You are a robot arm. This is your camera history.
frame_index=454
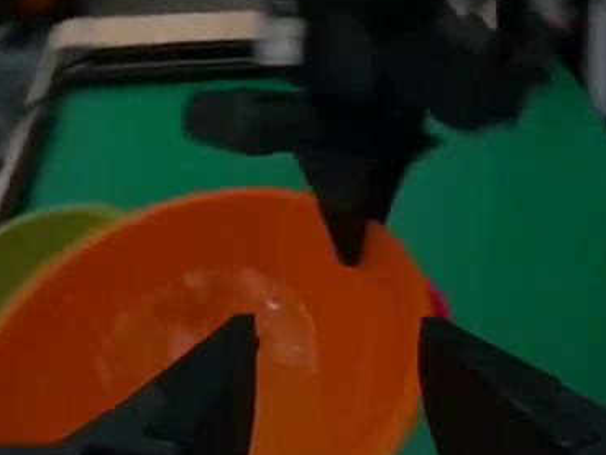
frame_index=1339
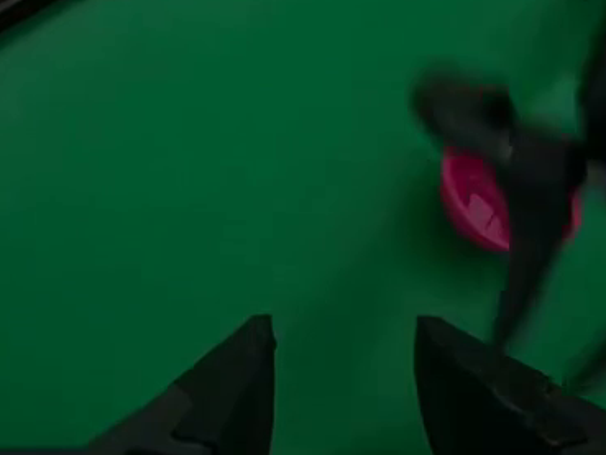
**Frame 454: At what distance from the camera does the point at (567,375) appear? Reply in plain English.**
The distance from the camera to the point at (567,375) is 47.4 cm.

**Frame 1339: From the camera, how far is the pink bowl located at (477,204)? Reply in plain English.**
The camera is separated from the pink bowl located at (477,204) by 39.4 cm.

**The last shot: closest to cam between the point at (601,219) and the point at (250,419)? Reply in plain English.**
Between the point at (601,219) and the point at (250,419), the one more in the foreground is the point at (250,419).

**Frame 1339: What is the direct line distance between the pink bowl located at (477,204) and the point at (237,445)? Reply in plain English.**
Straight-line distance, the pink bowl located at (477,204) to the point at (237,445): 35.6 cm.

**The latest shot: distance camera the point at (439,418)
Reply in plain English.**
The distance from the camera to the point at (439,418) is 9.0 cm.

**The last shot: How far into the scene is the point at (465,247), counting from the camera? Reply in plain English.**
The point at (465,247) is at a depth of 44.7 cm.

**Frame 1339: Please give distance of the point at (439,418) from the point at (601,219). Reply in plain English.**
The point at (439,418) and the point at (601,219) sit about 48.6 cm from each other.

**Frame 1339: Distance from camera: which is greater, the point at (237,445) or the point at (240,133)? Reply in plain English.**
Of the two, the point at (237,445) and the point at (240,133), the farther is the point at (240,133).

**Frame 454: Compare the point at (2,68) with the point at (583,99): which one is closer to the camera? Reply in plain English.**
Of the two, the point at (2,68) and the point at (583,99), the one nearest the camera is the point at (583,99).

